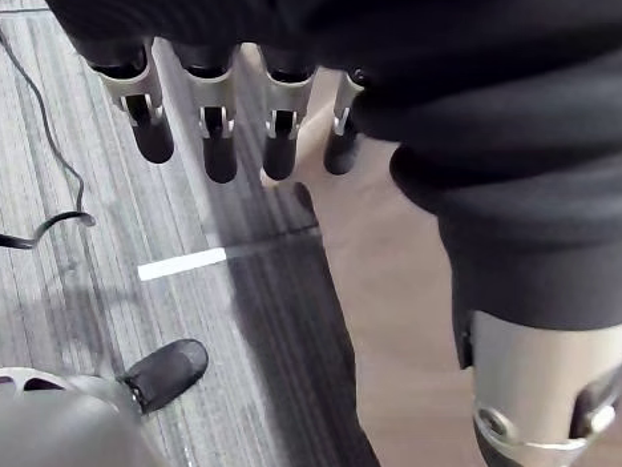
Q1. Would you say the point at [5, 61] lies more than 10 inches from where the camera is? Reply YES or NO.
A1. YES

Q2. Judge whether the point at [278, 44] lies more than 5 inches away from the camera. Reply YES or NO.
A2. NO

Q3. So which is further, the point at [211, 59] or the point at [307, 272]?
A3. The point at [307, 272]

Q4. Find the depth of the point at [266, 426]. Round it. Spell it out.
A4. Twenty-four inches

